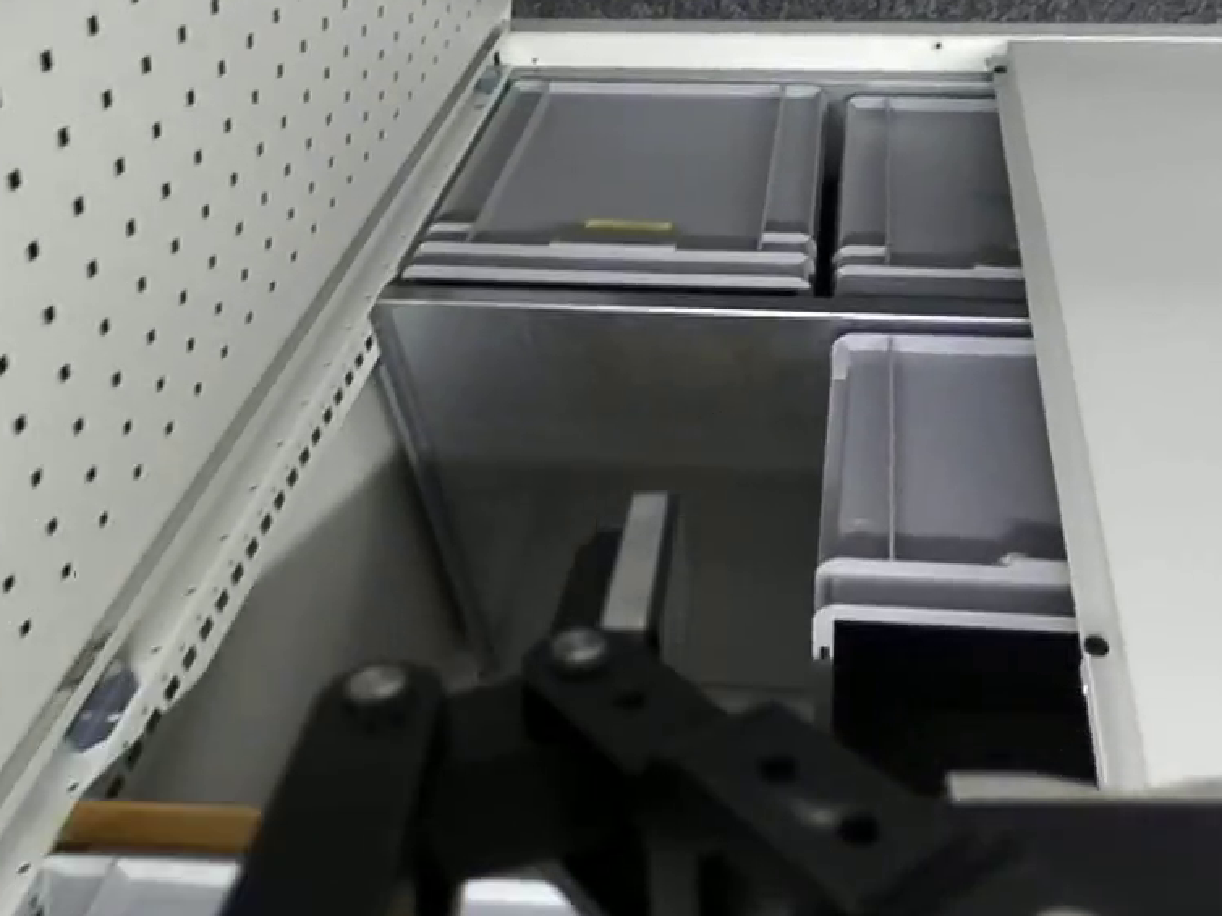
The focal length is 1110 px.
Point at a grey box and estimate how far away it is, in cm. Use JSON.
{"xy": [638, 183], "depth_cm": 118.7}
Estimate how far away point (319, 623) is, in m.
0.996
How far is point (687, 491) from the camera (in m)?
1.157
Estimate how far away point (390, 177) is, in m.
1.040
